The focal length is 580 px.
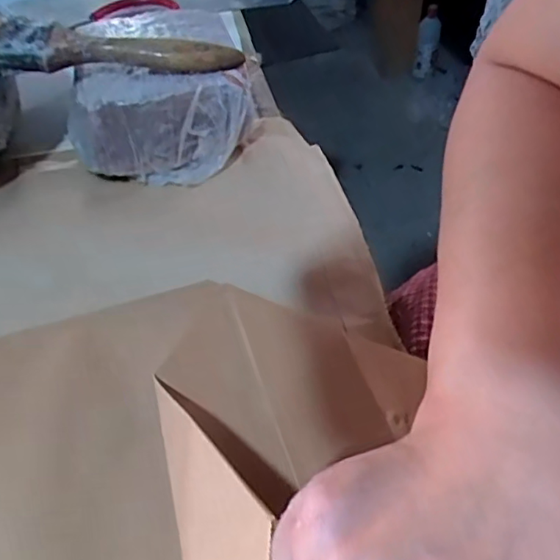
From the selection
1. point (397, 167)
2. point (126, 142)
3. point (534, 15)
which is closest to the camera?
point (534, 15)

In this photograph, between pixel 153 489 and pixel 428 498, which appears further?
pixel 153 489

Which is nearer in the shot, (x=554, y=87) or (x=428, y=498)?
(x=428, y=498)

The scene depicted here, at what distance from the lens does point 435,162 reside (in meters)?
1.485

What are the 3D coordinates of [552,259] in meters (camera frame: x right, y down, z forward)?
(0.101, -0.008, 0.215)

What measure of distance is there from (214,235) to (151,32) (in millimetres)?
207

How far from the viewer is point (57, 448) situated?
0.894ft

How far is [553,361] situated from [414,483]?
0.061m

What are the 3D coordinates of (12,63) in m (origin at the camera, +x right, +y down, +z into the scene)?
(-0.170, -0.137, 0.367)

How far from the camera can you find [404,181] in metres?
1.468

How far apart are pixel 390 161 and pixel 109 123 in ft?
3.925

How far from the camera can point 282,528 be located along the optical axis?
0.168 meters

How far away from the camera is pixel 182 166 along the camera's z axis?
41.0 centimetres

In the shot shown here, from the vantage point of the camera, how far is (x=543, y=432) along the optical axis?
0.555 feet

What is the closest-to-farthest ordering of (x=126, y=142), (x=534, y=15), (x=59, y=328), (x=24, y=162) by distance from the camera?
(x=534, y=15) → (x=59, y=328) → (x=126, y=142) → (x=24, y=162)

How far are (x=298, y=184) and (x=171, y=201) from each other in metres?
0.088

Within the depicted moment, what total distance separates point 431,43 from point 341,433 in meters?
1.598

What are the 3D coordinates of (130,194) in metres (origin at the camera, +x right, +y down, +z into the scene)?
(-0.105, -0.060, 0.406)

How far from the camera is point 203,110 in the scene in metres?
0.388

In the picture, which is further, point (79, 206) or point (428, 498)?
point (79, 206)

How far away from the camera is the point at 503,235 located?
226 mm

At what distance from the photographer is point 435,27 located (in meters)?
1.589

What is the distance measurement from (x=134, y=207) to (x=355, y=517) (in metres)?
0.291
